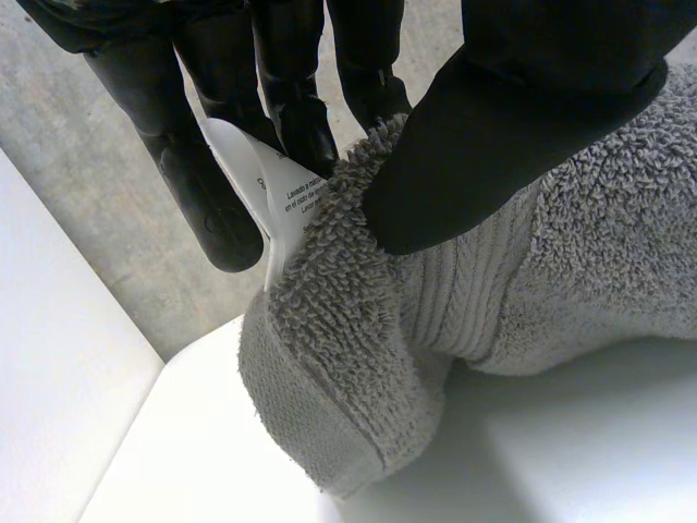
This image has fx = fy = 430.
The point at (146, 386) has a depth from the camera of 56.4 cm.
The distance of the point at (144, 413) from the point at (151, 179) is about 31.3 cm.
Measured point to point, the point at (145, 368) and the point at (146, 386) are 3.0 cm apart.
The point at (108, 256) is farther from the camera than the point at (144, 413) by 10.8 cm.
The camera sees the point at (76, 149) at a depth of 57.4 cm.
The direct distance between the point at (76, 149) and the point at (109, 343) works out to 26.6 cm.
